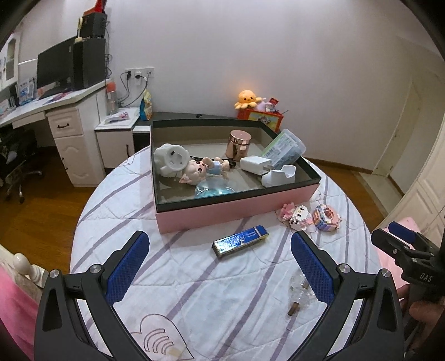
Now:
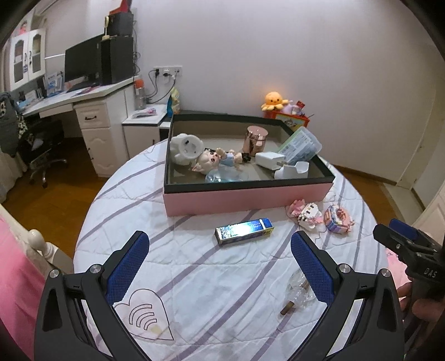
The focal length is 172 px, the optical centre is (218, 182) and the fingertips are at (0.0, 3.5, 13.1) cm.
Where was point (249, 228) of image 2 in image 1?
[246, 238]
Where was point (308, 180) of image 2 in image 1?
[297, 185]
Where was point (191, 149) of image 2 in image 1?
[177, 160]
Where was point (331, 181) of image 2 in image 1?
[317, 182]
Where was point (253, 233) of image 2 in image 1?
[250, 243]
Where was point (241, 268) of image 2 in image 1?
[244, 278]
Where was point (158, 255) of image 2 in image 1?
[159, 277]
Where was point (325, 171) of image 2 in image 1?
[311, 172]
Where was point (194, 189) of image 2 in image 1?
[187, 205]
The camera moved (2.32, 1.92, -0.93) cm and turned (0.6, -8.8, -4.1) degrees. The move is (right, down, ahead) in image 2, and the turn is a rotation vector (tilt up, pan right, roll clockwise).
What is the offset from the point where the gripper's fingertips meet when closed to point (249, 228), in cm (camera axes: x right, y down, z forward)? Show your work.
Same point in image 1: (246, 238)
Lens distortion: small
With the camera's turn undone = (246, 238) rotated by (-0.6, 8.8, 4.1) degrees = (270, 245)
Shift in x = 270 - 249 = 21 px
Pixels from centre = 270 - 218 = 52 px
Depth = (focal length × move right - pixels from centre × move ahead) / shift = (172 × 2.32 - 52 × (-0.93)) / 21 = (399.04 - (-48.36)) / 21 = 447.4 / 21 = 21.3 cm
Right of the camera ≈ 4.0 cm
Down from the camera ≈ 5.9 cm
Offset = (right, down, depth) - fingertips = (4.0, 5.9, 21.3) - (0.0, 3.5, 13.1) = (4.0, 2.4, 8.2) cm
Would closing now pinch that exact spot? no
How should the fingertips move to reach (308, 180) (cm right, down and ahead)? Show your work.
Same point in image 1: (297, 185)
Lens distortion: too large to triangulate
Depth by eye ≈ 24.4 cm
Right of the camera ≈ 14.2 cm
Down from the camera ≈ -0.3 cm
Offset = (right, down, depth) - fingertips = (14.2, -0.3, 24.4) - (0.0, 3.5, 13.1) = (14.2, -3.8, 11.3) cm
Would closing now pinch that exact spot? no
